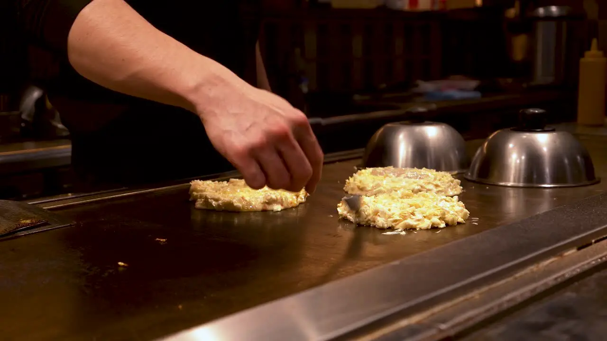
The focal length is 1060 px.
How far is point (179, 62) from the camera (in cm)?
111.1
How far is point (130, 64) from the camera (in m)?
1.127
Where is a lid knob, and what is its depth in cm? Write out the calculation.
Pixel: (533, 121)
Opposite edges: (518, 118), (554, 128)
Size in the image = √((554 − 518)² + (128 − 118)²) = 37 px
Actual size ≈ 5.0 cm
Depth = focal length × actual size / size in the image = 1060 × 5.0 / 37 = 143.2 cm
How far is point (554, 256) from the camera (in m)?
1.049
